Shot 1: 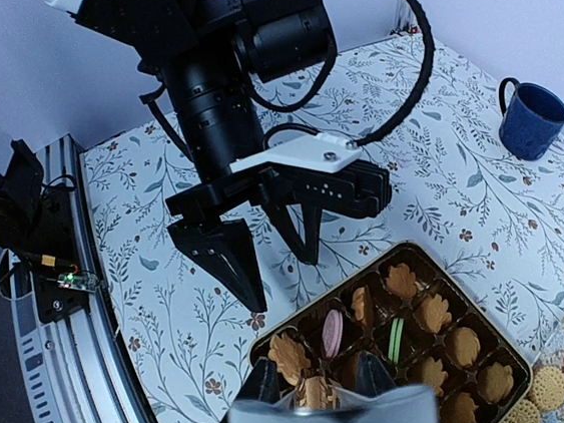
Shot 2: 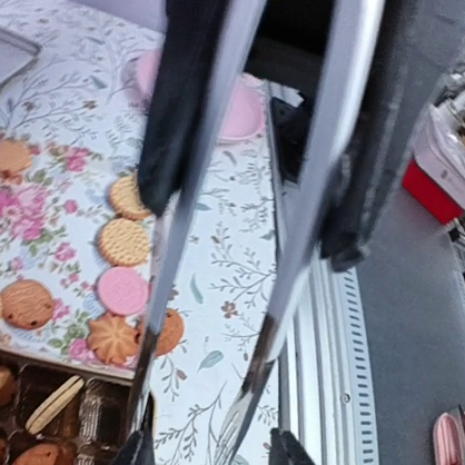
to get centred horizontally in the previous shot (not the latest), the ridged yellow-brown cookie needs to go left.
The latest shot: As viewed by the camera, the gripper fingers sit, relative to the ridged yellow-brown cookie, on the right.
